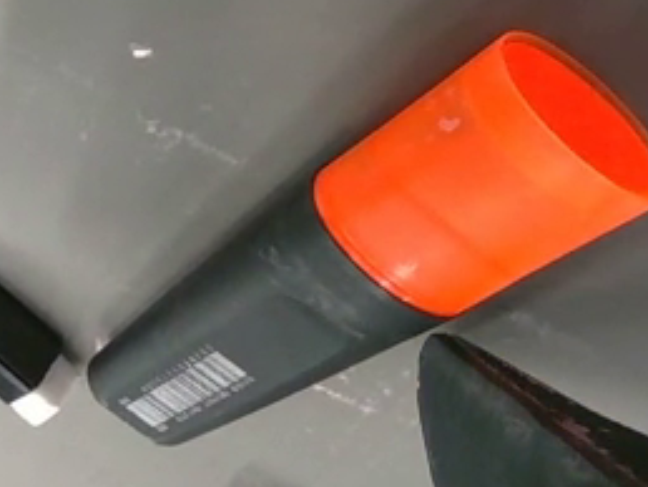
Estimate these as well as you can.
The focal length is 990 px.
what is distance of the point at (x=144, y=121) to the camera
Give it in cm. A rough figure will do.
around 14cm
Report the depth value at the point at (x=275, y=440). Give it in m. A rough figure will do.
around 0.19m
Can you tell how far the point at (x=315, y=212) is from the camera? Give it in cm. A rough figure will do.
around 13cm
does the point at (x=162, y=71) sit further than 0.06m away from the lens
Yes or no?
yes
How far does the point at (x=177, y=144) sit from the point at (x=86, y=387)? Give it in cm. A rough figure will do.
around 7cm
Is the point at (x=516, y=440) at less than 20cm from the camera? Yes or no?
yes
